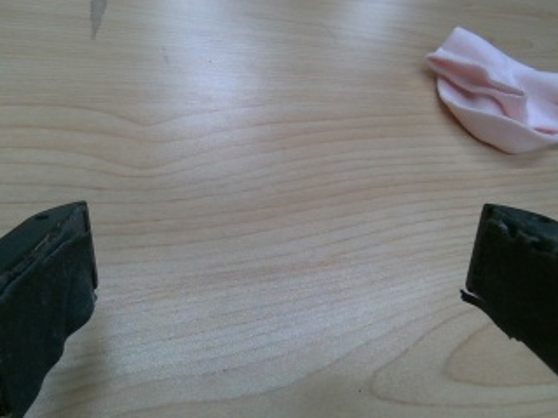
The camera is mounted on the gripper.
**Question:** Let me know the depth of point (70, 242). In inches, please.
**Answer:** 2.8 in

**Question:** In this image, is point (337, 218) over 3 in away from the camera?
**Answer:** Yes

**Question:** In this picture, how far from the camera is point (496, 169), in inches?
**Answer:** 8.1 in

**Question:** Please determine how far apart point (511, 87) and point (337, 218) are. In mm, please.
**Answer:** 141 mm

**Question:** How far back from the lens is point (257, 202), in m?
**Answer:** 0.145 m

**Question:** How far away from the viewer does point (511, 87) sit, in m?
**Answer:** 0.218 m

